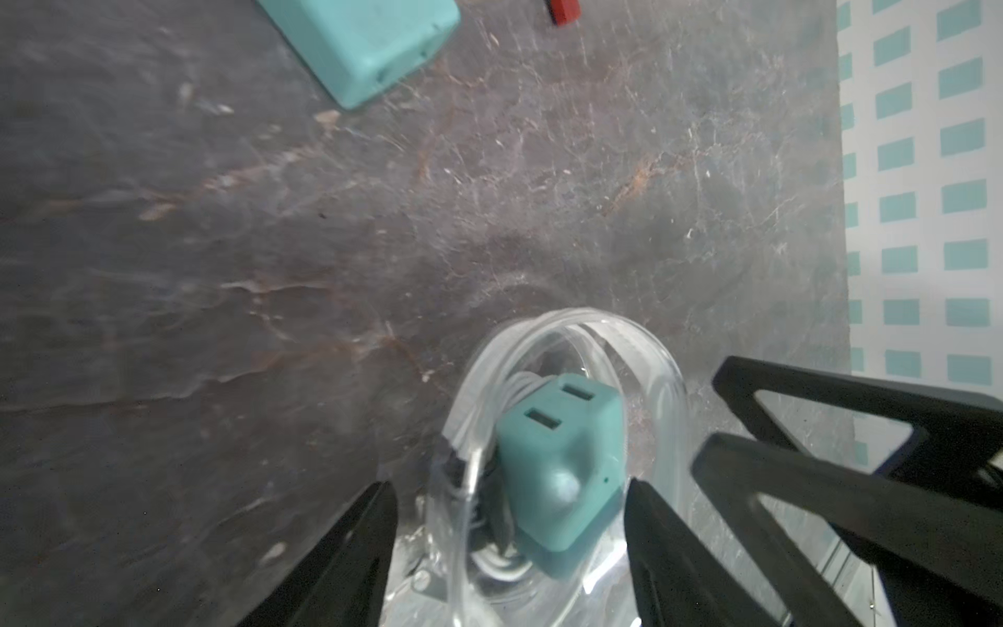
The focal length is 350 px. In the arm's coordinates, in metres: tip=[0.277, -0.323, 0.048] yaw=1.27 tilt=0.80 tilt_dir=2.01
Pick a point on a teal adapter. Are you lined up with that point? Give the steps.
Teal adapter: pixel (559, 462)
Going straight down, the gripper lands at: (480, 485)
Gap right in the picture ≈ 0.014 m
Gap up in the picture ≈ 0.009 m
Picture right, in the arm's axes = (cos(yaw), sin(yaw)) = (cos(1.27), sin(1.27)) = (0.296, 0.955)
Picture up, in the arm's axes = (-sin(yaw), cos(yaw)) = (-0.955, 0.296)
Move = gap right * picture right + gap up * picture up = 0.014 * (0.296, 0.955) + 0.009 * (-0.955, 0.296) = (-0.004, 0.016) m
New position = tip + move = (0.277, -0.323) + (-0.004, 0.016) = (0.273, -0.307) m
Length of the move = sqrt((-0.004)^2 + 0.016^2) = 0.016 m
Lined up (within 0.02 m)? 0.016 < 0.02, so yes
